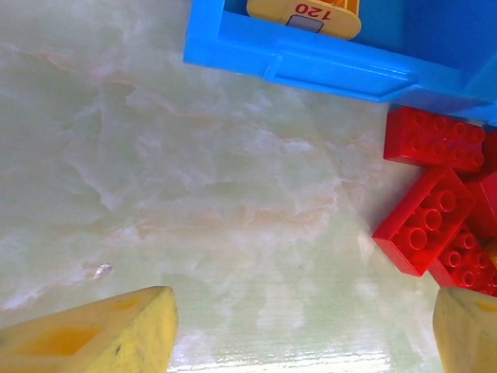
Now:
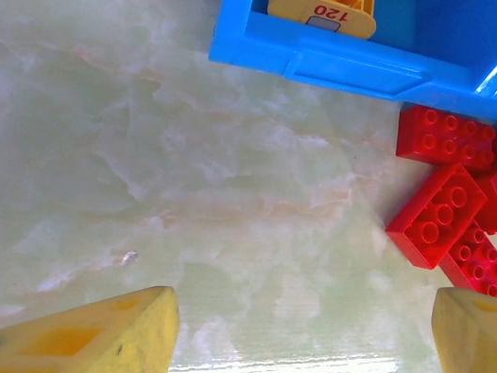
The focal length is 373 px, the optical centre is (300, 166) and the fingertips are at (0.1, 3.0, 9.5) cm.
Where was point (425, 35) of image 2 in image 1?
[413, 34]
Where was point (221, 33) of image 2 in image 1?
[194, 35]
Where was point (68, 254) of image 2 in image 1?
[37, 268]
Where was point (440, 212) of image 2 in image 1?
[428, 217]
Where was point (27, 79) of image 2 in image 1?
out of view
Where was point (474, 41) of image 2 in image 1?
[464, 40]
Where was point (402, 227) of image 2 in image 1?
[389, 233]
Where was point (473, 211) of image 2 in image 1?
[463, 215]
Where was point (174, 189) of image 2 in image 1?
[150, 198]
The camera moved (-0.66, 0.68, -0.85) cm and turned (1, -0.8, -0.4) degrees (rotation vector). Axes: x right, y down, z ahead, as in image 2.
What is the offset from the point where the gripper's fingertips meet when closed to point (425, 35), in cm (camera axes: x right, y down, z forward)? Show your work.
Match in image 1: (413, 34)
Lens distortion: small
With the camera's turn undone = (413, 34) rotated by (-1, 0.8, 0.4) degrees = (419, 42)
Shift in y = 42 - 35 = 7 px, too small to triangulate
Estimated depth ≈ 25.0 cm
Right of the camera = (x - centre x) * depth / focal length = (425 - 300) * 25.0 / 373 = 8.4 cm
Down from the camera = (y - centre y) * depth / focal length = (35 - 166) * 25.0 / 373 = -8.8 cm
From the fingertips = (right, down, depth) - fingertips = (8.4, -8.8, 25.0) - (0.1, 3.0, 9.5) = (8.3, -11.8, 15.5) cm
Between the fingers? no
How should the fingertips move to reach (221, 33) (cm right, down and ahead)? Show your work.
Match in image 1: (194, 35)
Lens distortion: small
With the camera's turn undone = (194, 35) rotated by (-1, 0.8, 0.4) degrees = (201, 42)
Shift in x = 201 - 221 = -20 px
Pixels from centre = 201 - 300 = -99 px
Depth = (focal length * move right - pixels from centre * move ahead) / shift = (373 * (-0.66) - (-99) * (-0.85)) / (-20) = (-246.18 - 84.15) / (-20) = -330.33 / (-20) = 16.5 cm
Right of the camera = (x - centre x) * depth / focal length = (221 - 300) * 16.5 / 373 = -3.5 cm
Down from the camera = (y - centre y) * depth / focal length = (33 - 166) * 16.5 / 373 = -5.9 cm
From the fingertips = (right, down, depth) - fingertips = (-3.5, -5.9, 16.5) - (0.1, 3.0, 9.5) = (-3.6, -8.9, 7.0) cm
Between the fingers? no
